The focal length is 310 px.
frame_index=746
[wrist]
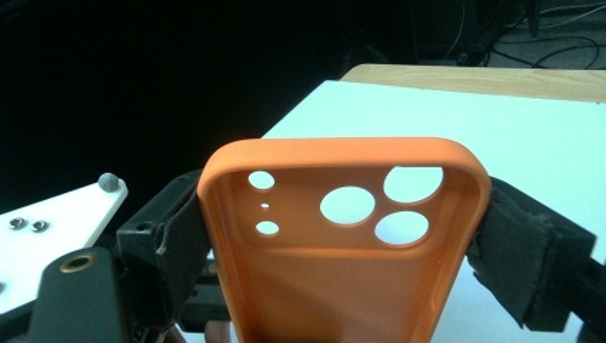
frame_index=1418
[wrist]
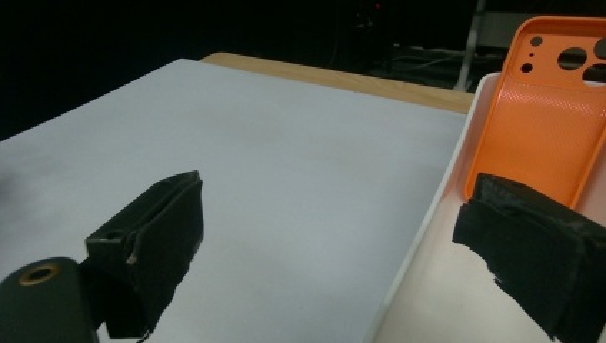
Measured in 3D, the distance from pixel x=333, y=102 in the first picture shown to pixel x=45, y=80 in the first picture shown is 25.8 inches.
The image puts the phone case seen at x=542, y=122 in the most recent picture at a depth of 9.5 inches.
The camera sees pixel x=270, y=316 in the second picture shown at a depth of 8.6 inches.
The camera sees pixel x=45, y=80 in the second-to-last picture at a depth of 27.2 inches.
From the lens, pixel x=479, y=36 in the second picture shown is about 57.3 inches away.
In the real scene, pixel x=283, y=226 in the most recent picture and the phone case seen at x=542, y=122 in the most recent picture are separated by 8.9 inches, point to point.
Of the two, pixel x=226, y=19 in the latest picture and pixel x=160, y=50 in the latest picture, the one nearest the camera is pixel x=160, y=50 in the latest picture.
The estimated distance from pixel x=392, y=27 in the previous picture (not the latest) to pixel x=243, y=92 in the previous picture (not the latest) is 30.3 inches.
